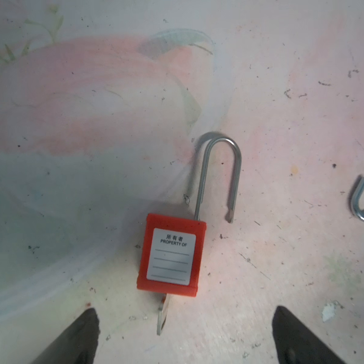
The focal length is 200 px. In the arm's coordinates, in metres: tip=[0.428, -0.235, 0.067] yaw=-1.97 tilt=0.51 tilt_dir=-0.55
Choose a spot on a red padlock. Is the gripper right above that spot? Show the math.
Red padlock: pixel (171, 255)
Spot straight below the gripper: (177, 286)
Error right in the picture ~ -0.004 m
Error up in the picture ~ 0.019 m
Picture right, in the arm's axes = (cos(yaw), sin(yaw)) = (cos(-1.97), sin(-1.97)) = (-0.389, -0.921)
Picture up, in the arm's axes = (-sin(yaw), cos(yaw)) = (0.921, -0.389)
Move = error right * picture right + error up * picture up = -0.004 * (-0.389, -0.921) + 0.019 * (0.921, -0.389) = (0.019, -0.004) m
Target = tip + move = (0.428, -0.235) + (0.019, -0.004) = (0.447, -0.239) m
Length of the move = sqrt(0.019**2 + (-0.004)**2) = 0.019 m
Lined up (within 0.02 m)? 0.019 < 0.02, so yes
